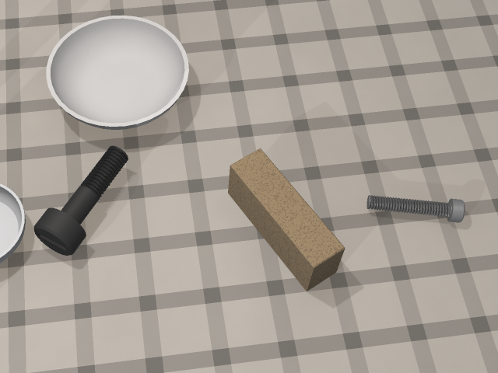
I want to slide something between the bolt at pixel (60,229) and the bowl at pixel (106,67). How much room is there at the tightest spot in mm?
Approx. 13mm
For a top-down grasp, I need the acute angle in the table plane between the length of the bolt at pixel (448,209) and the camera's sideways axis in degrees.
Approx. 5°
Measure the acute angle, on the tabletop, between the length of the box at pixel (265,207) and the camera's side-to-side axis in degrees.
Approx. 54°
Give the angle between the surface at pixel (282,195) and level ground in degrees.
Approx. 0°
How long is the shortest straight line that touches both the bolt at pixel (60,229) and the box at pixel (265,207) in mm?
Approx. 70mm
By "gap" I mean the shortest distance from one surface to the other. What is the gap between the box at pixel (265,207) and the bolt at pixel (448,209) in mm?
Approx. 44mm
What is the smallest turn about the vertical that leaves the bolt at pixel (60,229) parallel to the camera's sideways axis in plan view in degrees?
Approx. 62°
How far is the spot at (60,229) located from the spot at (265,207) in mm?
Approx. 128mm
